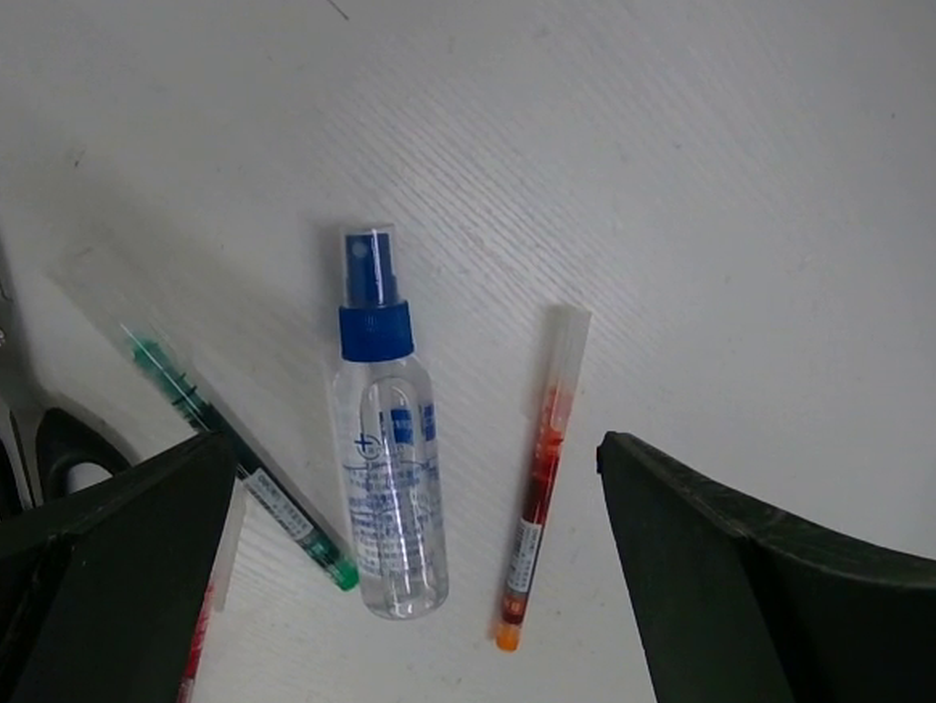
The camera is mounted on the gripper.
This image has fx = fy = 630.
> Find the left/right offset of the thin orange-red pen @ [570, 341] relative to the tips of the gripper. (Unit: inches) A rough figure will do.
right 2
> What is the separation between the fingertips and the black-handled scissors? (Unit: inches) A rough figure will do. Number only.
5
> Along the approach axis only, how far from the fingertips to the thin orange-red pen? (Unit: inches) A rough figure will do. Number only.
3
